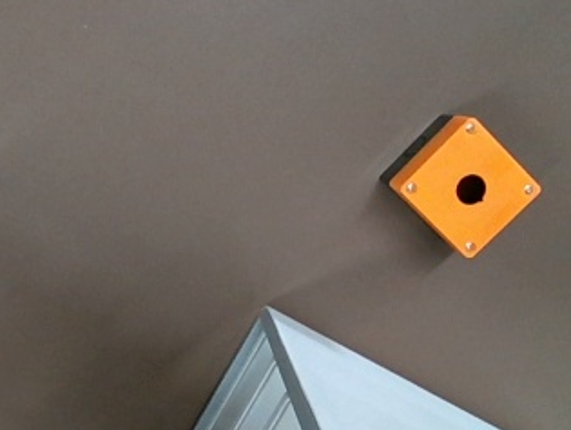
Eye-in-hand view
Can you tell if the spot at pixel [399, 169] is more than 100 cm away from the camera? No
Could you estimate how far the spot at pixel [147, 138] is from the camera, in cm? Approximately 55.1 cm.
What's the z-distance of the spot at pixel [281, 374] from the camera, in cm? Its depth is about 45.5 cm.
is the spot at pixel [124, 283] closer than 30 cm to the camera No
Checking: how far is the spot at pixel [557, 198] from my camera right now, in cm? Close to 59.9 cm.
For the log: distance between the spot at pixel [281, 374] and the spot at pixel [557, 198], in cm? 28.9 cm
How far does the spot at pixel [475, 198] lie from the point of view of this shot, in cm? Around 53.3 cm.
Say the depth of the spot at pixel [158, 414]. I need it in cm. About 59.4 cm.
